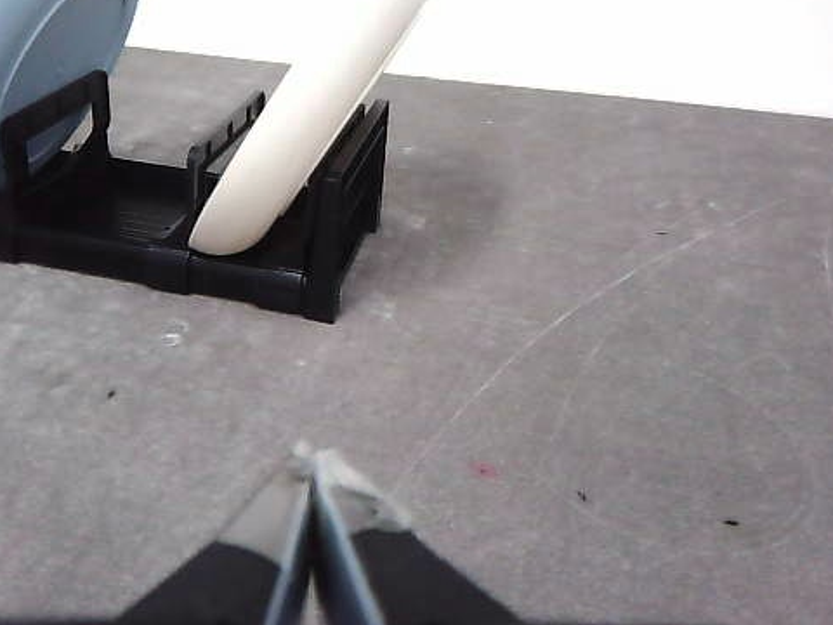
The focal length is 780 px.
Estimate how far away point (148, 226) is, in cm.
46.0
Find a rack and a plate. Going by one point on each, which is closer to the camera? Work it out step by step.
Rack: pixel (98, 212), depth ~ 47.1 cm
Plate: pixel (32, 9), depth ~ 34.8 cm
Compare the depths: 34.8 < 47.1
Closer: plate
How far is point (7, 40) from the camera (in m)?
0.347
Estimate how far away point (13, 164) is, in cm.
40.2
